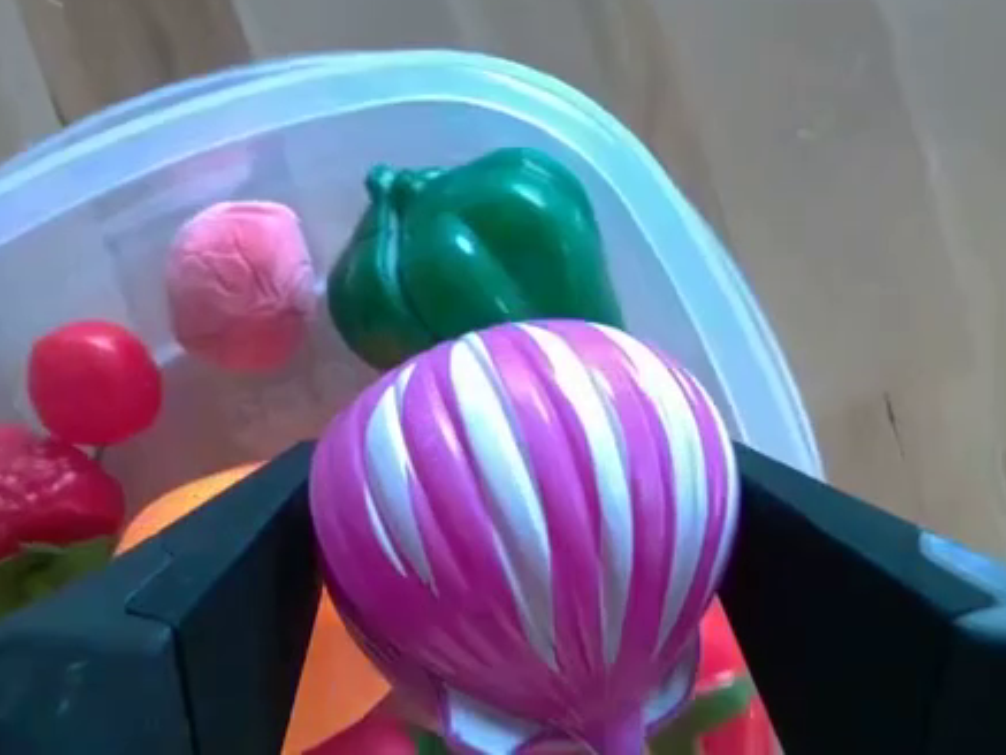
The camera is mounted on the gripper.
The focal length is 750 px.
1. Always grabbing the leftmost remaining item in view, which of the strawberry at pixel <31, 509> or the pink ball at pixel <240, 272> gets picked second?
the pink ball
2. Suppose the small red tomato at pixel <93, 367> leans over sideways onto the green pepper at pixel <470, 256>. Which side of the small red tomato at pixel <93, 367> should be propped, right or left, camera's view?
right
3. If this photo were rotated 180 degrees, would the pink ball end up to the right or left of the strawberry at pixel <31, 509>?
left
4. Tapping the small red tomato at pixel <93, 367> on its left edge sends it which way, away from the centre or toward the centre of the image?
toward the centre
